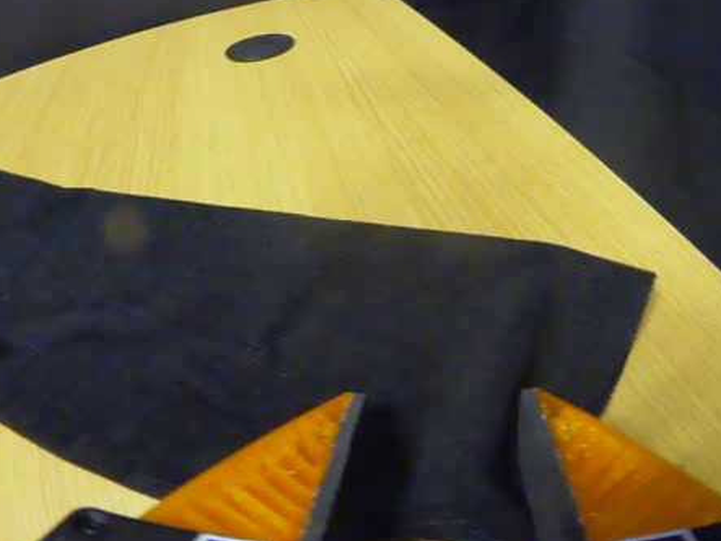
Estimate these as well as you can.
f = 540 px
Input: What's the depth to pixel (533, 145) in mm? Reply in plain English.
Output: It's roughly 246 millimeters from the lens.
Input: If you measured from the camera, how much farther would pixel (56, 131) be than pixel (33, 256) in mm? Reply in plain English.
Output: Close to 105 millimeters.
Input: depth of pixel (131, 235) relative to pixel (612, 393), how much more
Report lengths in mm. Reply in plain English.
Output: I'd say 71 millimeters.
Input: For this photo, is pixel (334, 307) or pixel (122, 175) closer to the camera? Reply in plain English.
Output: Should be pixel (334, 307).
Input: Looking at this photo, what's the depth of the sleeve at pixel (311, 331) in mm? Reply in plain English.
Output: About 179 millimeters from the camera.
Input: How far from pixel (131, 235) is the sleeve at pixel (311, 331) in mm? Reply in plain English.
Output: My estimate is 101 millimeters.
